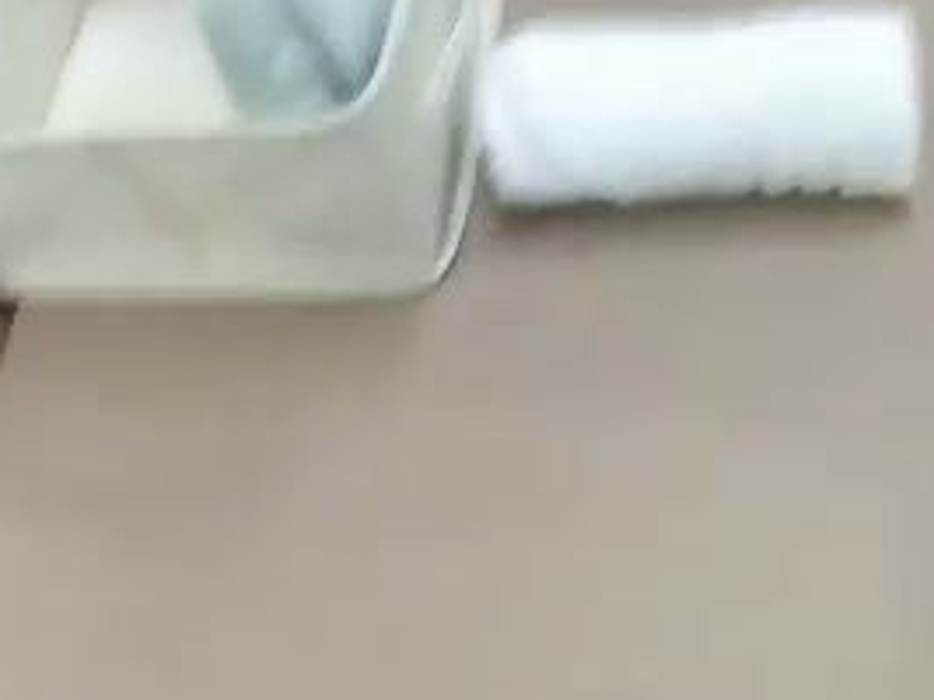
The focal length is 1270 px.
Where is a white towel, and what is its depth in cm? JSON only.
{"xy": [771, 103], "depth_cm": 57.8}
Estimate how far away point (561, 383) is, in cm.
60.4
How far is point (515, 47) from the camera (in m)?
0.600
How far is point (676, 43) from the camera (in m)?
0.594
